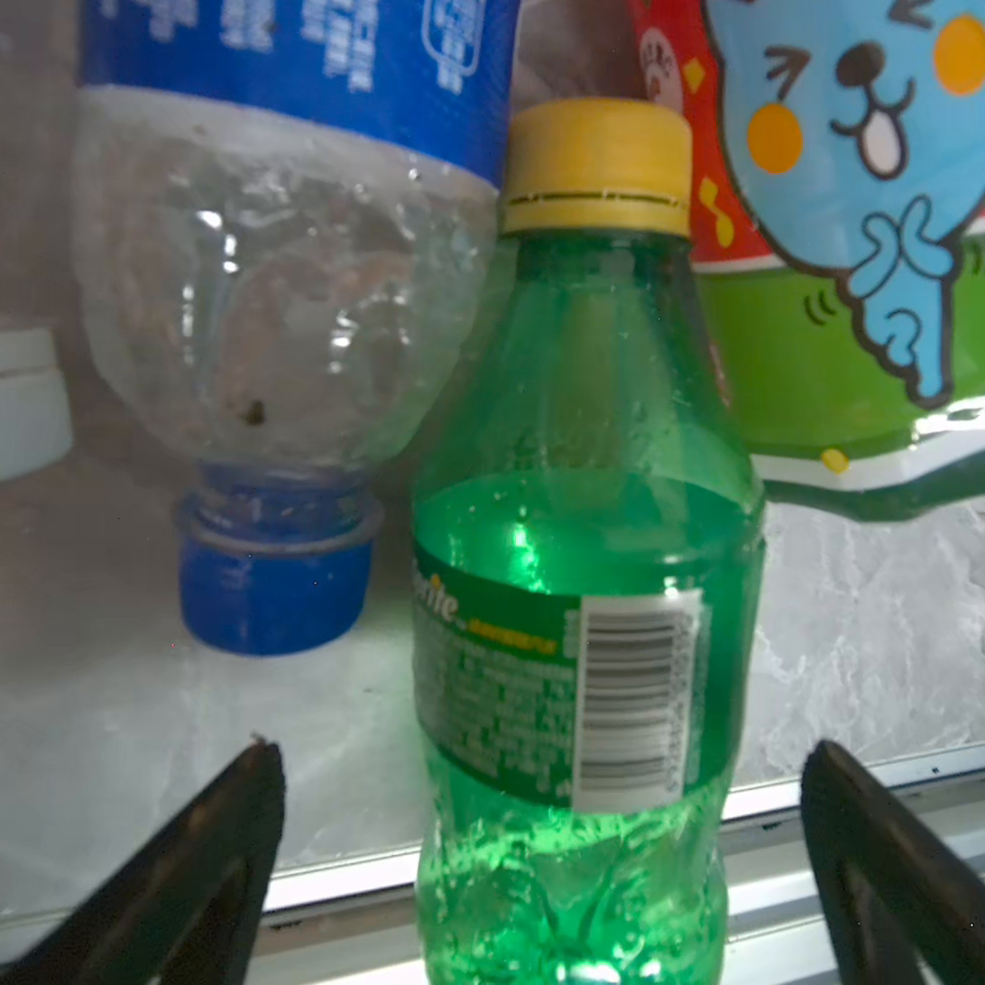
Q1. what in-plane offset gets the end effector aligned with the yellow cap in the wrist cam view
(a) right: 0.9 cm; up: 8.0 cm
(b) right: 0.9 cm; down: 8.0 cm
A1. (a)

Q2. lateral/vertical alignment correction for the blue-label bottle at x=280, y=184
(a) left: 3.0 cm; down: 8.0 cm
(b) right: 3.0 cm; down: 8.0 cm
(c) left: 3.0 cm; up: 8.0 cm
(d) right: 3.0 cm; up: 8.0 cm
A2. (c)

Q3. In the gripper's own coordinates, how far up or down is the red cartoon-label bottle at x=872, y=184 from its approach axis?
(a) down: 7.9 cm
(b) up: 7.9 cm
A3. (b)

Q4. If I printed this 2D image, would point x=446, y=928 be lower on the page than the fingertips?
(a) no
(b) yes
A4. (b)

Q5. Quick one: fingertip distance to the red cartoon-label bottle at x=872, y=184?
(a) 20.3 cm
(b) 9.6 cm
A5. (b)

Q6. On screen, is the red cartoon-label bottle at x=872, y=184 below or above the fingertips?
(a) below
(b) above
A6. (b)

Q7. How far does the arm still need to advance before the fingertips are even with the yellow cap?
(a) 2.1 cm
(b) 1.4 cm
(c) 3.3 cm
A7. (c)

